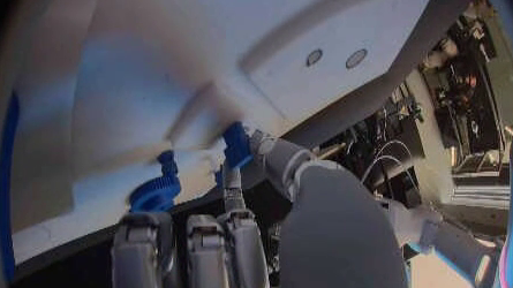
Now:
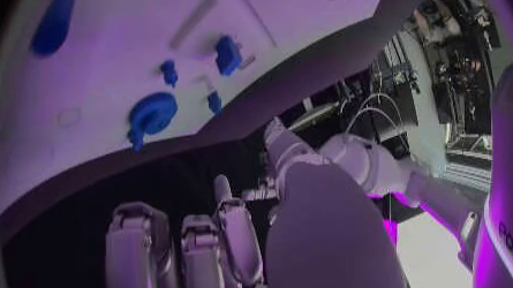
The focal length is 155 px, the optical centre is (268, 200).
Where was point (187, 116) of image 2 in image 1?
[191, 189]
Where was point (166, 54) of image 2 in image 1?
[164, 145]
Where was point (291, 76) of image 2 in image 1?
[300, 137]
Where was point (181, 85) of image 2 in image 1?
[182, 171]
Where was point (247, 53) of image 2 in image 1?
[254, 132]
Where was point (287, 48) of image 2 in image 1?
[297, 119]
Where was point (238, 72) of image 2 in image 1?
hidden
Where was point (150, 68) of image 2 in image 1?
[147, 158]
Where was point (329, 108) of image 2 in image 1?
[335, 149]
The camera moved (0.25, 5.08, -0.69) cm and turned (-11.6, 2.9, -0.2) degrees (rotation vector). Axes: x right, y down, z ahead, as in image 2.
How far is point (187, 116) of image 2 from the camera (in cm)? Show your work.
In image 1: (191, 189)
Lens distortion: too large to triangulate
Depth by eye ≈ 22.9 cm
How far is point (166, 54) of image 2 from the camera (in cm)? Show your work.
In image 1: (164, 145)
Lens distortion: too large to triangulate
Depth by eye ≈ 9.5 cm
